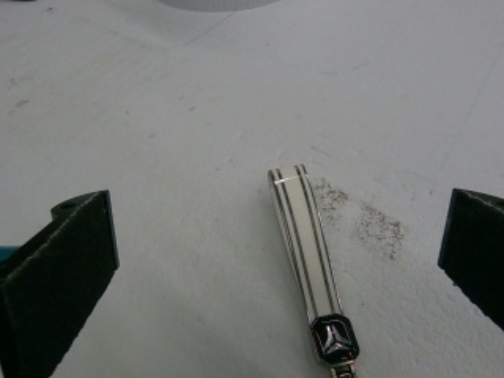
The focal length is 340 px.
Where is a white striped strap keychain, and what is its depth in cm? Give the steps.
Location: (333, 334)
Edges: (296, 278), (330, 268)
Span in the image = sqrt((330 - 296)^2 + (278 - 268)^2) = 35 px
Physical span ≈ 1.4 cm
Depth = focal length * physical span / span in the image = 340 * 1.4 / 35 = 13.6 cm
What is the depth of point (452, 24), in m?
0.26
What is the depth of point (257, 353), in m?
0.14
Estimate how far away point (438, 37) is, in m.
0.25
